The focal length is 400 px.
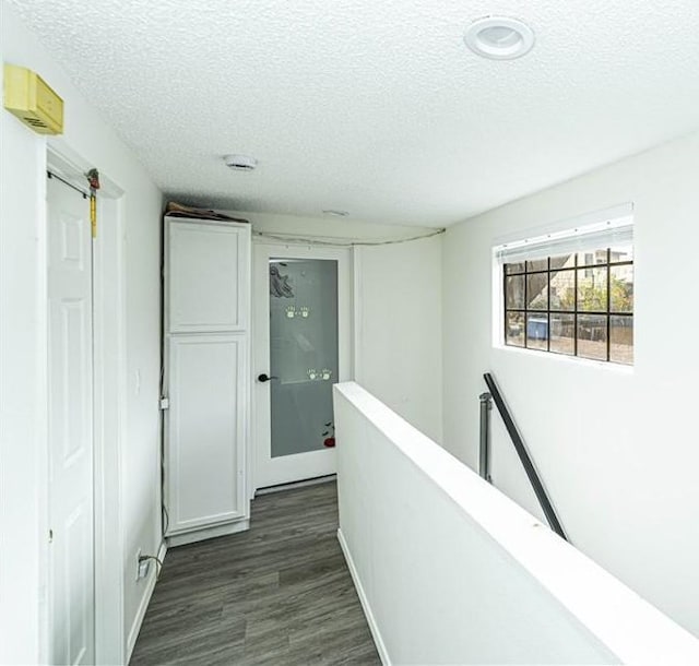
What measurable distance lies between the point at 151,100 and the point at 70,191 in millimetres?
435

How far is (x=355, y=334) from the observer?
364 cm

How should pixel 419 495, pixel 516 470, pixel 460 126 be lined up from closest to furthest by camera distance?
pixel 419 495, pixel 460 126, pixel 516 470

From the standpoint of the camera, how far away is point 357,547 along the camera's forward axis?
224cm

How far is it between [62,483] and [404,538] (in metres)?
1.22

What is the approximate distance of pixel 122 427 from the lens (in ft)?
5.81

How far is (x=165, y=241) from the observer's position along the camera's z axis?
257cm

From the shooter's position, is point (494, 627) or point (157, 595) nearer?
point (494, 627)

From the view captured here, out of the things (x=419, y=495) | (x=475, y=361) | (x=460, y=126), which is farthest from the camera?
(x=475, y=361)

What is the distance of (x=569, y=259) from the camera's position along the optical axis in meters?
2.56

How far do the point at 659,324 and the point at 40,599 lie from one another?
2450mm

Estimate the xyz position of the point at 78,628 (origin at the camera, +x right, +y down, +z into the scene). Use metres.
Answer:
(-1.05, 1.14, 1.56)

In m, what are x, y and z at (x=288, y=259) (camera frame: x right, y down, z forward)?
(-0.52, -0.63, 3.45)

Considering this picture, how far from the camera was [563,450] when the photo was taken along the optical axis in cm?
241

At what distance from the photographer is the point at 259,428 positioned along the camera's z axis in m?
3.43

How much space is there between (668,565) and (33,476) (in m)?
2.42

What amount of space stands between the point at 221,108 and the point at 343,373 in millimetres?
2547

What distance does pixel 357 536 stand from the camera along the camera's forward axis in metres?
2.23

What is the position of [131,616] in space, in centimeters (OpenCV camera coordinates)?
(-103, 133, 190)

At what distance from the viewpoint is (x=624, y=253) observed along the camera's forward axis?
2160 millimetres

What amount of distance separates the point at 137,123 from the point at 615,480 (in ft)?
9.09

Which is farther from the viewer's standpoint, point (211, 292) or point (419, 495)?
point (211, 292)

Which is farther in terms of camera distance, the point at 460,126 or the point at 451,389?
the point at 451,389
